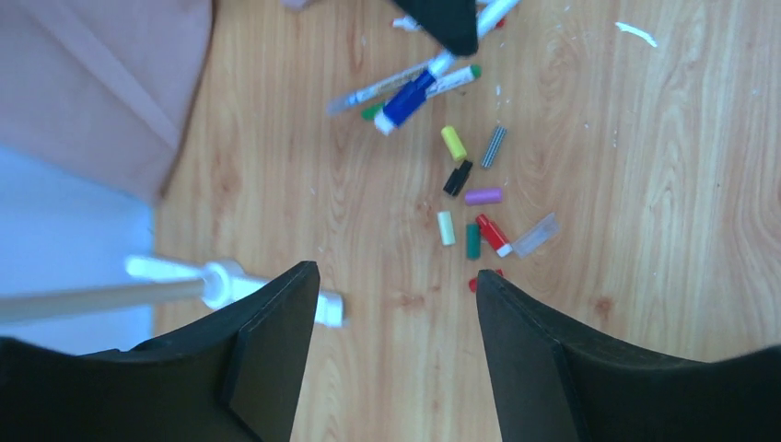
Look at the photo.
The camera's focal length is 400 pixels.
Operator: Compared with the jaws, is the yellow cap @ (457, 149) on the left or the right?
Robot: right
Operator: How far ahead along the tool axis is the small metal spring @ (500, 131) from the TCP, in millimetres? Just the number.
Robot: 195
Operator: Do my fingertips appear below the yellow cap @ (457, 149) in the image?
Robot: yes
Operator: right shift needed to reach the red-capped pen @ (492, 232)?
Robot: yes
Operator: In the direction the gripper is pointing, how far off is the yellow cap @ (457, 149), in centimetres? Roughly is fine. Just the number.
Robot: 20
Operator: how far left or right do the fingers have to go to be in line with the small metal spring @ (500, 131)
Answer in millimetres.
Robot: right by 84
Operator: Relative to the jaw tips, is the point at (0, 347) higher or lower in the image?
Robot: lower
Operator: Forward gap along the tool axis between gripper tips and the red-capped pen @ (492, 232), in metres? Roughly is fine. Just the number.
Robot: 0.13
